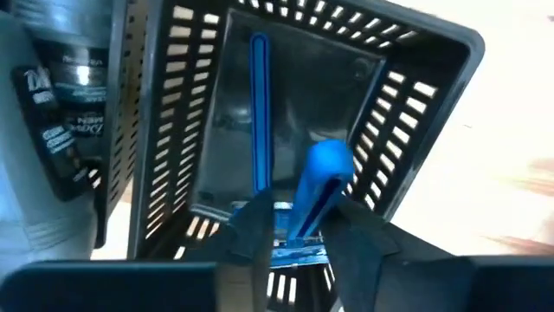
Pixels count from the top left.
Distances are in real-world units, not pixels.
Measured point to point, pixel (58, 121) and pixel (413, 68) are 15 centimeters apart.
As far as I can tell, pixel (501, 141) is 16 centimeters from the camera.
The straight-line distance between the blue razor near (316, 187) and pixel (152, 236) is 11 centimeters.
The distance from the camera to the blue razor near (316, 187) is 8 centimeters.
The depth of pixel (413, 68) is 12 centimeters.
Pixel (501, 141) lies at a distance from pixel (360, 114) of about 8 centimeters.
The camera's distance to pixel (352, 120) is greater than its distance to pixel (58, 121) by 5 centimeters.
